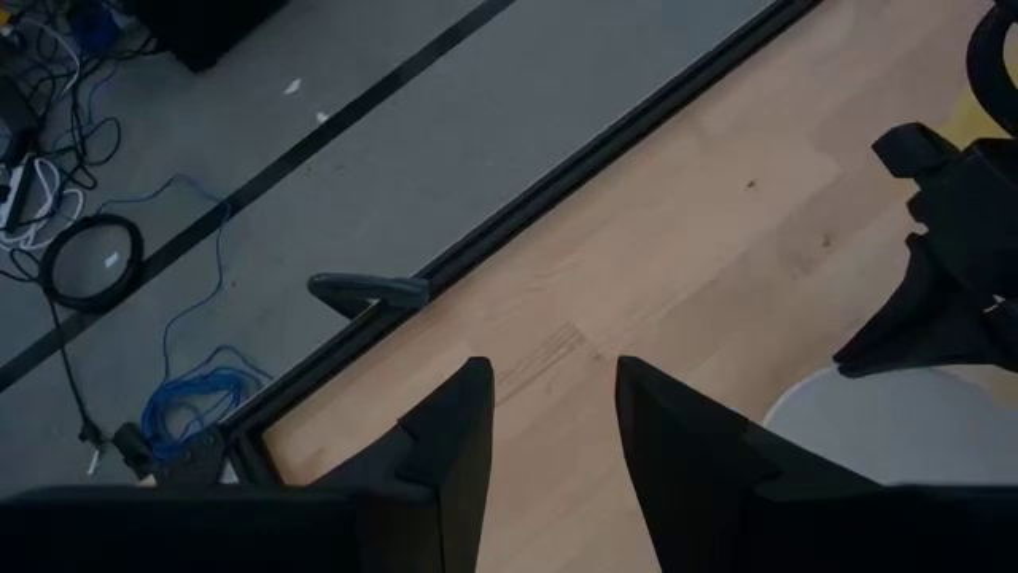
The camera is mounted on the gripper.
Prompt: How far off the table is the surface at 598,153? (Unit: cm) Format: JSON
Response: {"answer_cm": 1.7}

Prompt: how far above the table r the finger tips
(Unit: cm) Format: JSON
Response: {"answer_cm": 27.3}

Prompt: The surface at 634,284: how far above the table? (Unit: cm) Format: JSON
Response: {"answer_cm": 0.0}

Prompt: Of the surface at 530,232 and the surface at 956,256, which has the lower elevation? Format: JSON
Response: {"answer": "surface at 530,232"}

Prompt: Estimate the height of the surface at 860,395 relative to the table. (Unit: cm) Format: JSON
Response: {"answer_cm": 7.2}

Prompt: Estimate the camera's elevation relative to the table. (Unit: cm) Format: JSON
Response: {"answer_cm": 38.2}

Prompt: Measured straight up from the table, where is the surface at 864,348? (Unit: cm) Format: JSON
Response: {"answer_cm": 8.9}

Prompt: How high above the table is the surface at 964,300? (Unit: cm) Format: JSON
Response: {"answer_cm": 13.0}

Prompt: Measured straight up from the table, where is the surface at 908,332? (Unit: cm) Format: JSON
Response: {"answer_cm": 10.6}

